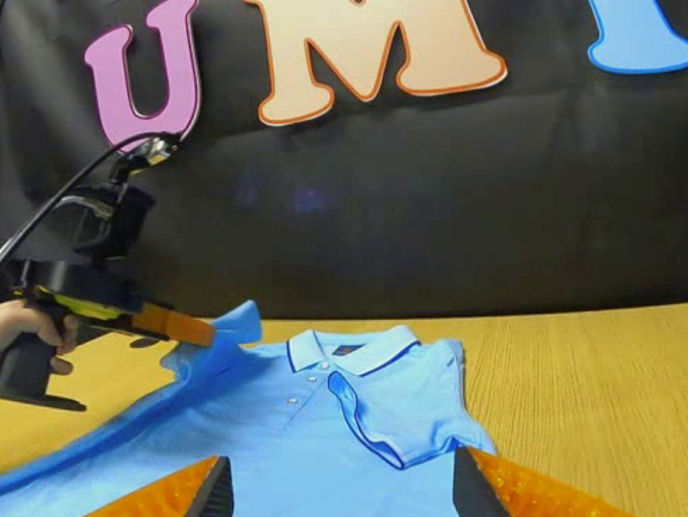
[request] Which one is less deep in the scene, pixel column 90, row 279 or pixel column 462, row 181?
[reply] Pixel column 90, row 279
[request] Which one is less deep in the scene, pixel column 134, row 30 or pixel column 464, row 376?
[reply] Pixel column 464, row 376
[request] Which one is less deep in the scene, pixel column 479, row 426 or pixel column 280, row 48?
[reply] Pixel column 479, row 426
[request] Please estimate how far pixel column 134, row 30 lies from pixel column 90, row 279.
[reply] 667 mm
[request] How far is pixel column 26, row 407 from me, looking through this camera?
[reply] 435 mm
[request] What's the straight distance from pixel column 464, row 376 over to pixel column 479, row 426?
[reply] 127 mm
